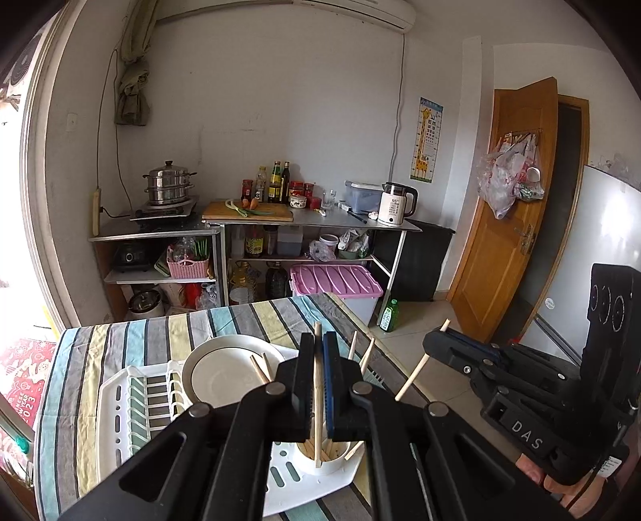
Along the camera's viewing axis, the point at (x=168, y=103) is 101.0 centimeters out.
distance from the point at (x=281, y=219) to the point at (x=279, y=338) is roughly 76.6 centimeters
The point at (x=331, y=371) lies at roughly 8.8 centimeters from the camera.
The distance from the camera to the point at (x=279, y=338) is 49.1 centimeters.
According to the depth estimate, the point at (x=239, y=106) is 117.3 centimeters from the camera.
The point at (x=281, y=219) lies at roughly 114.0 centimeters from the camera.
